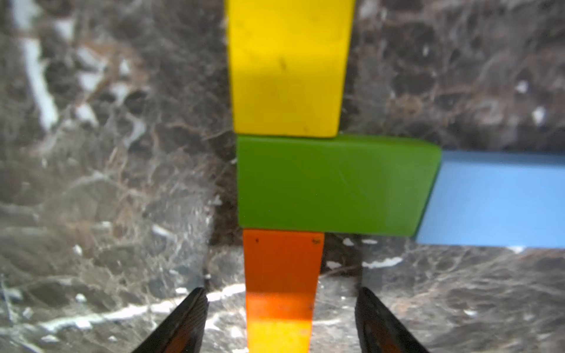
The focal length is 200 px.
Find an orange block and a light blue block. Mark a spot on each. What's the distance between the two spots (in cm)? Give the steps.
Orange block: pixel (283, 268), depth ≈ 7.4 cm
Light blue block: pixel (495, 198), depth ≈ 6.1 cm
Difference in the image plane ≈ 7.1 cm
Depth difference = 7.4 − 6.1 = 1.3 cm
Distance = √(difference in the image plane² + depth difference²) = √(7.1² + 1.3²) = 7.2 cm
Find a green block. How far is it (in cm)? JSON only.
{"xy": [332, 186], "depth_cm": 6.1}
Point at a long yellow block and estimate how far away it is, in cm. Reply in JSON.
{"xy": [287, 67], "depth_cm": 4.9}
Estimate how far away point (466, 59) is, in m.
0.061
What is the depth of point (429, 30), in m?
0.058
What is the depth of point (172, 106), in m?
0.067
